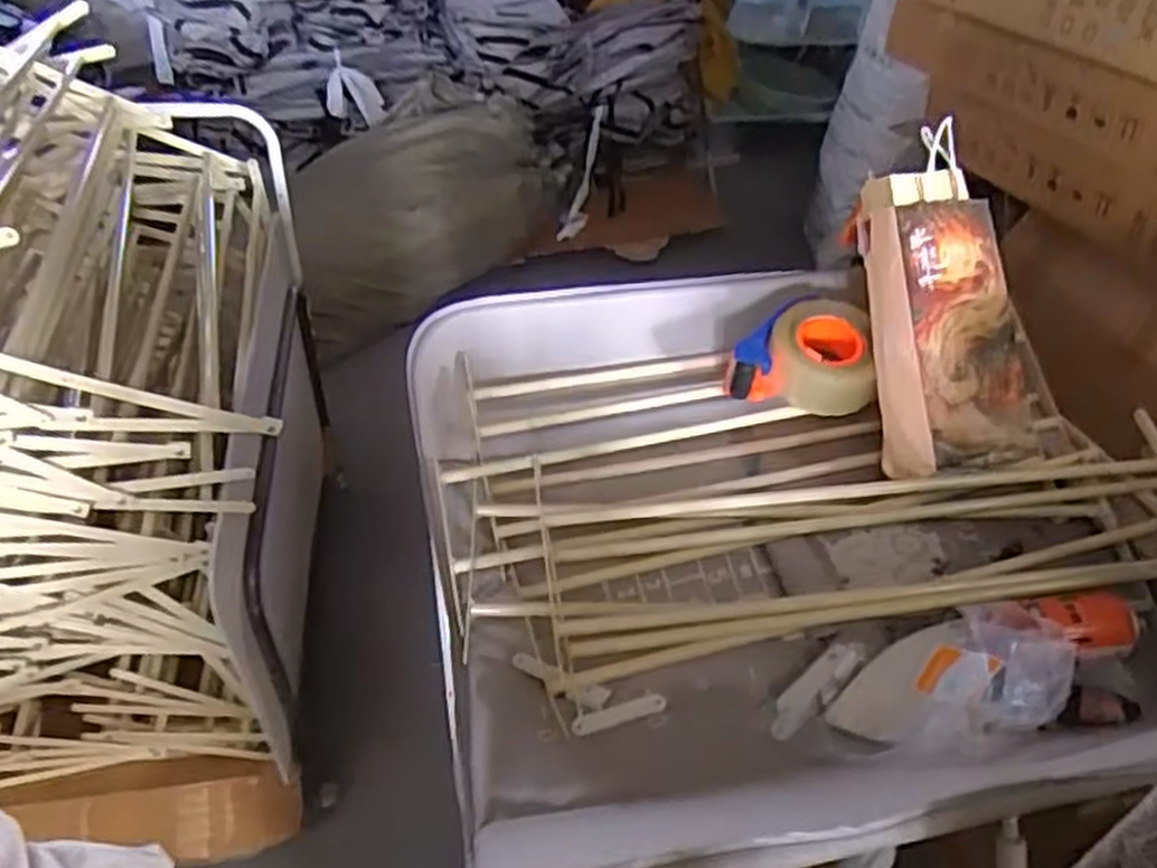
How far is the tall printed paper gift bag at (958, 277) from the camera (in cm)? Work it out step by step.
Edge pixels: (926, 125), (961, 464)
Physical size: about 36.0 cm
Size in the image = sqrt((961 - 926)^2 + (464 - 125)^2) = 341 px
Focal length: about 890 px
Distance from the camera = focal length * physical size / size in the image = 890 * 36.0 / 341 = 94.0 cm
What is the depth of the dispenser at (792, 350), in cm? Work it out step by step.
Edge pixels: (727, 371), (875, 371)
Physical size: about 16.9 cm
Size in the image = 875 - 727 = 148 px
Distance from the camera = focal length * physical size / size in the image = 890 * 16.9 / 148 = 101.6 cm
